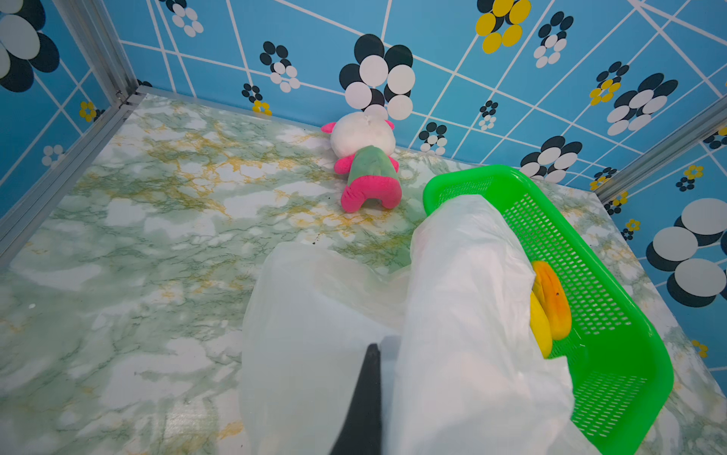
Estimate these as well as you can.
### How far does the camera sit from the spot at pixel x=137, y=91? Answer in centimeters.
around 47 cm

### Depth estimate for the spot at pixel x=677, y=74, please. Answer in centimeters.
around 51 cm

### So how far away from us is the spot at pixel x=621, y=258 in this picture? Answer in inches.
around 24 in

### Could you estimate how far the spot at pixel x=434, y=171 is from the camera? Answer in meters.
around 0.58 m

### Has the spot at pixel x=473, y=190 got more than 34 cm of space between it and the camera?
yes

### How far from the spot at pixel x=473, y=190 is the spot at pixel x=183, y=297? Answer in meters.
around 0.48 m

